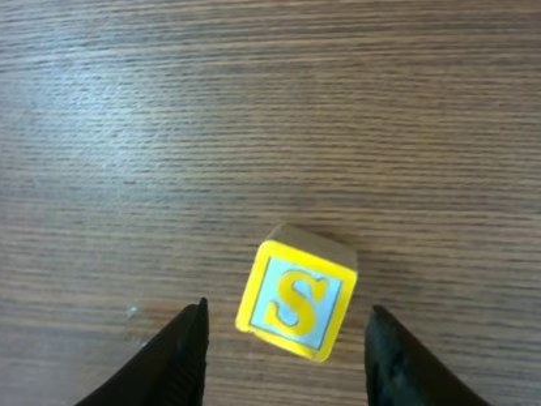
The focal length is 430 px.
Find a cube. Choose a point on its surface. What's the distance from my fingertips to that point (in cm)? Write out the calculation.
Where the fingertips would meet: pixel (285, 325), depth ≈ 9.5 cm
Cube: pixel (303, 276), depth ≈ 12.8 cm
Ahead = object depth − fingertip depth = 12.8 − 9.5 = 3.3 cm
Right of the fingertips ≈ 0.6 cm
Down from the fingertips ≈ -0.3 cm
Total distance = √(ahead² + right² + down²) = √(3.3² + 0.6² + (-0.3)²) = 3.4 cm
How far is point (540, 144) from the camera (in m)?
0.145
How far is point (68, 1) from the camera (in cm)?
16.7
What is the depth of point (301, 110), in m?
0.156
